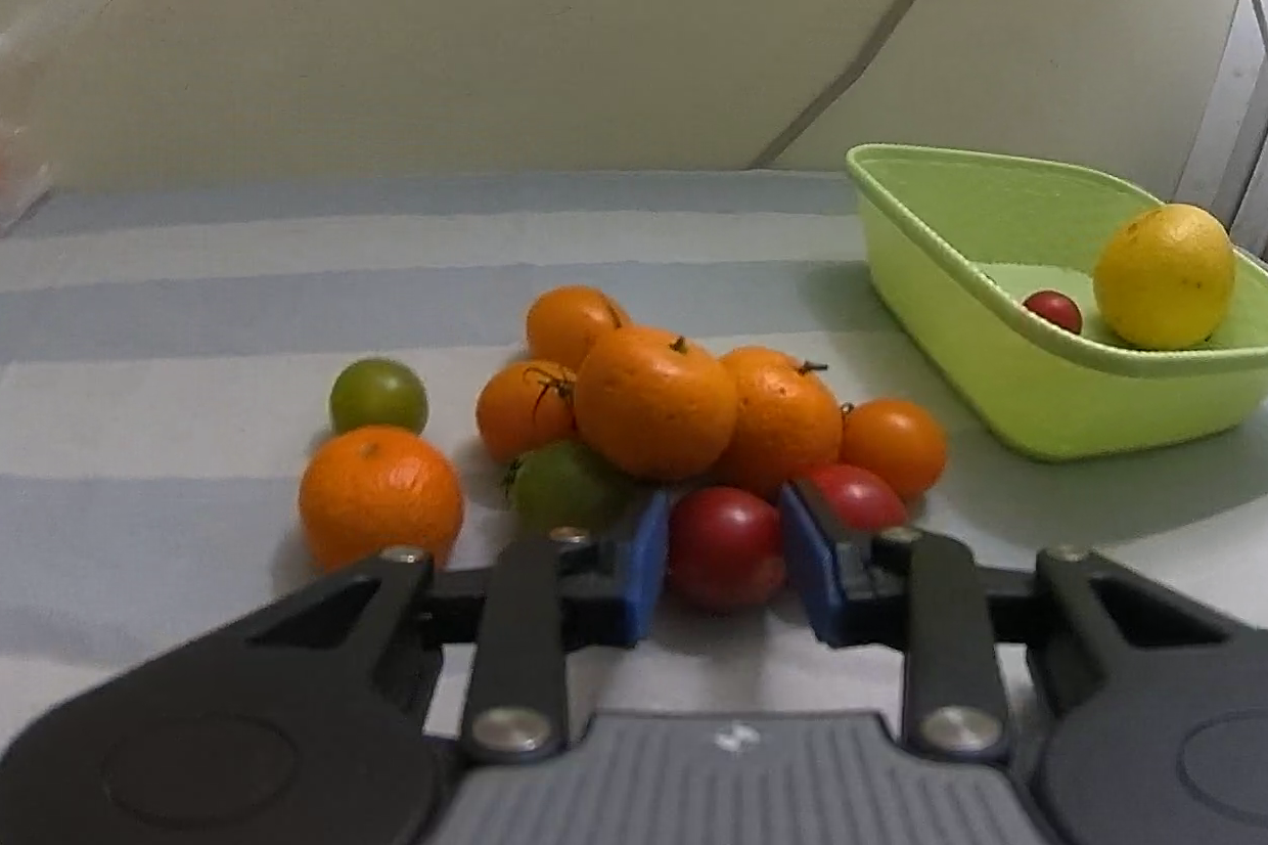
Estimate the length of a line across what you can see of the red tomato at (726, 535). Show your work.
Actual span ≈ 2.8 cm
Edges: (726, 486), (726, 613)
Apparent span = 613 - 486 = 127 px
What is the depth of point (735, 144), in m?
0.442
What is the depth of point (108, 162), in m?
0.297
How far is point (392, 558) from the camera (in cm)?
9.2
